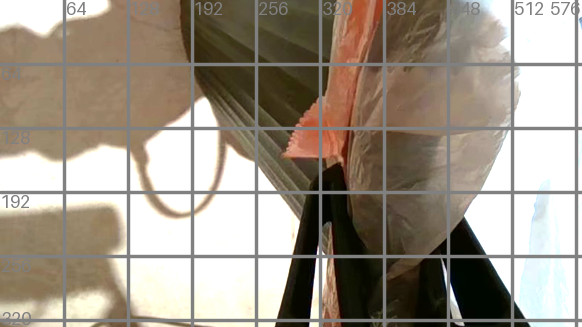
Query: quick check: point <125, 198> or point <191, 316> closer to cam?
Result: Point <125, 198>
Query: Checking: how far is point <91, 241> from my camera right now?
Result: 17.6 inches
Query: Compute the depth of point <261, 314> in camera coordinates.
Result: 20.8 inches
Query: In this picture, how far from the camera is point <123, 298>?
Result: 18.8 inches
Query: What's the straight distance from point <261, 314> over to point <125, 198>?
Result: 7.7 inches
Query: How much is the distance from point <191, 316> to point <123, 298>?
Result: 2.8 inches
